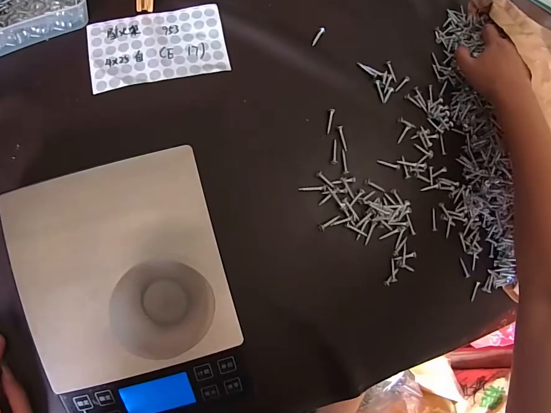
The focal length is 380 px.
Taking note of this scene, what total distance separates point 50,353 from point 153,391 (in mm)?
90

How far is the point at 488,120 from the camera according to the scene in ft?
1.313

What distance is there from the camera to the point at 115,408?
25.8 centimetres

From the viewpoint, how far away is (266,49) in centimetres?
34.7

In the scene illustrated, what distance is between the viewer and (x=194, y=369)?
280 millimetres

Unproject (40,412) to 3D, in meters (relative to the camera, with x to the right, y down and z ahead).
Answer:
(-0.204, 0.179, 0.249)

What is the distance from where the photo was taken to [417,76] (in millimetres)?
399

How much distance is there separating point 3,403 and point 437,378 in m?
0.625

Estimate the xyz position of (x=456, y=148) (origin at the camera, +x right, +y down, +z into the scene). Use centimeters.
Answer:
(21.3, -6.9, 40.8)

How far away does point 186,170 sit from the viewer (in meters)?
0.277

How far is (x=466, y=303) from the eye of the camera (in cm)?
39.2

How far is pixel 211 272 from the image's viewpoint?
272 millimetres

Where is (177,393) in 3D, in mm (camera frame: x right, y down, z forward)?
(-79, 152, 275)

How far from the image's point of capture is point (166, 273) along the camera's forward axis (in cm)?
26.1

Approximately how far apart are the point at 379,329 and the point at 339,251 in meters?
0.092
